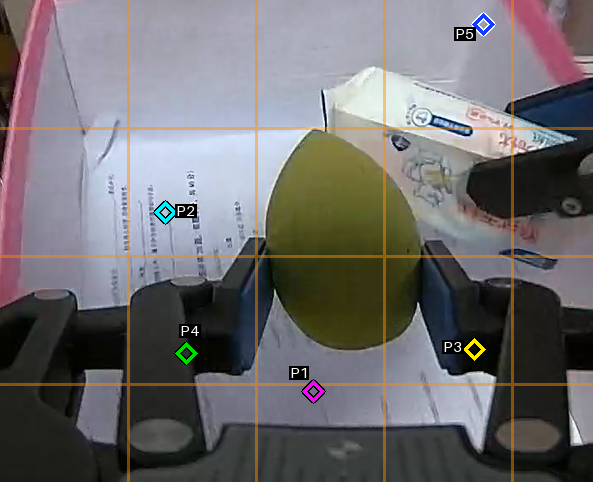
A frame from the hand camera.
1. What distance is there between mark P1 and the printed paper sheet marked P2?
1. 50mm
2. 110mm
2
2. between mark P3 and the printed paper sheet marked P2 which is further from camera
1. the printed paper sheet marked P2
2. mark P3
1
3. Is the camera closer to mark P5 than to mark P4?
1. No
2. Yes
1
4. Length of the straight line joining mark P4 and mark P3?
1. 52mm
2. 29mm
1
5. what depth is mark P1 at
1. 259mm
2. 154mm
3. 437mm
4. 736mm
1
